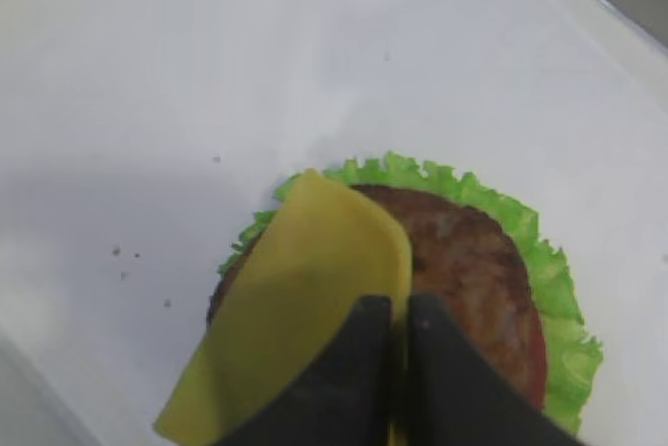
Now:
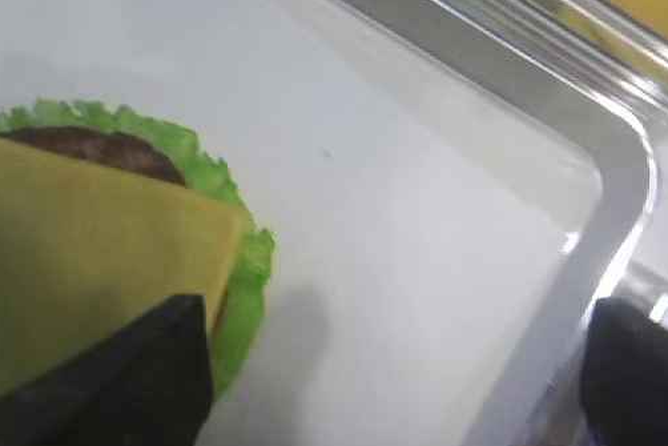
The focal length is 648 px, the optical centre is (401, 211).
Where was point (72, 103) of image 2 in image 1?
[421, 162]
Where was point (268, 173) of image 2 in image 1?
[593, 267]
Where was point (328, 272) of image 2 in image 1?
[642, 395]
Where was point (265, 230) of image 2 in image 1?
[593, 340]
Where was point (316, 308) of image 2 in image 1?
[621, 433]
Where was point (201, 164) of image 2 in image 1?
[538, 250]
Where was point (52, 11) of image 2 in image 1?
[406, 59]
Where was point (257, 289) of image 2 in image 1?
[575, 408]
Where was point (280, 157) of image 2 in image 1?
[610, 251]
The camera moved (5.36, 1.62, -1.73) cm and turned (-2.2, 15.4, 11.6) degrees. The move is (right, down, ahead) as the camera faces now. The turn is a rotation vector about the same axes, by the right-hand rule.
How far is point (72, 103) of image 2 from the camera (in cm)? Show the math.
In image 1: (421, 162)
Lens distortion: small
Without the rotation = (421, 162) rotated by (2.2, -15.4, -11.6) degrees = (231, 150)
Parallax in x = 231 − 72 = 159 px
Pixels from centre = 231 − 401 = -170 px
Depth = (focal length × move right − pixels from centre × move ahead) ÷ parallax = (648 × 5.36 − (-170) × (-1.73)) ÷ 159 = (3473.28 − 294.1) ÷ 159 = 3179.18 ÷ 159 = 20.0 cm
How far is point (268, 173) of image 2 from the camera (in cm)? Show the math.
In image 1: (593, 267)
Lens distortion: small
Without the rotation = (593, 267) rotated by (2.2, -15.4, -11.6) degrees = (419, 219)
Parallax in x = 419 − 268 = 151 px
Pixels from centre = 419 − 401 = 18 px
Depth = (focal length × move right − pixels from centre × move ahead) ÷ parallax = (648 × 5.36 − 18 × (-1.73)) ÷ 151 = (3473.28 − (-31.14)) ÷ 151 = 3504.42 ÷ 151 = 23.2 cm
